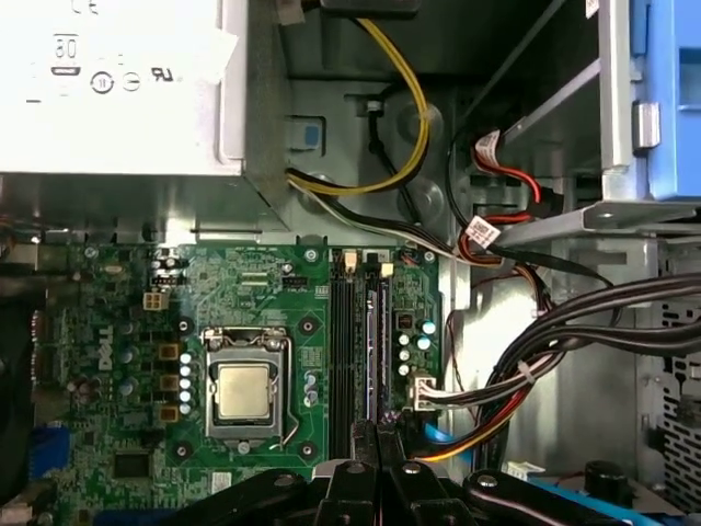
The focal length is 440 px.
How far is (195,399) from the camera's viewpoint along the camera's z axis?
261 millimetres

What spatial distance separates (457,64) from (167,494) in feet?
1.014

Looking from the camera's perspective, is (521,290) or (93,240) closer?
(93,240)

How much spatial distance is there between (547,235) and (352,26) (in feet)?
0.466

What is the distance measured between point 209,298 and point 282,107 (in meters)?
0.120

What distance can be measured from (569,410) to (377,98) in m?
0.245

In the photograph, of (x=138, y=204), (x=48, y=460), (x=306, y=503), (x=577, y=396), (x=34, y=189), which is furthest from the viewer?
(x=577, y=396)

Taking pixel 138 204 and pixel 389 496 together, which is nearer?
pixel 389 496

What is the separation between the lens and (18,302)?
8.04 inches

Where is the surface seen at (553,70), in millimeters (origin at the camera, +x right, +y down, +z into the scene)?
(81, -78, 169)

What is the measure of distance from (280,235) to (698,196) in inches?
8.22

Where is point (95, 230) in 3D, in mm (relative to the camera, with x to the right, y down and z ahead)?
(-158, -24, 268)

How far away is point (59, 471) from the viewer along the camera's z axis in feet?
0.840

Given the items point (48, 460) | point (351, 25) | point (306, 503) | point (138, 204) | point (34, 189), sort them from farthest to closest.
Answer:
point (48, 460) > point (351, 25) > point (138, 204) > point (34, 189) > point (306, 503)

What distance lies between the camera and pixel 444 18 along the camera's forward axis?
8.08 inches

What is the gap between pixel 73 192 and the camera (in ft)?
0.499

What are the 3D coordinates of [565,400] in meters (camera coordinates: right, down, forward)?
(0.147, 0.089, 0.292)

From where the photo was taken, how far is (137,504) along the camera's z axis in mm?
258

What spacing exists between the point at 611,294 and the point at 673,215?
0.063 metres

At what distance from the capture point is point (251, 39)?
133 mm

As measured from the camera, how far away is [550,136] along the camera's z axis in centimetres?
20.1

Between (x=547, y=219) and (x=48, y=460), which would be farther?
(x=48, y=460)

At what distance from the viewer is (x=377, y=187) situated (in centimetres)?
23.1
